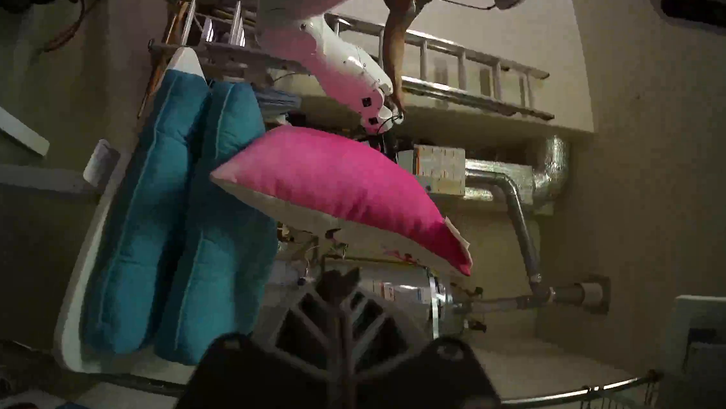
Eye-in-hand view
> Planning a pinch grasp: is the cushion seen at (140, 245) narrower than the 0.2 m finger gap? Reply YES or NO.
YES
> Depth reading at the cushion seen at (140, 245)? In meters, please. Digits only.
0.428
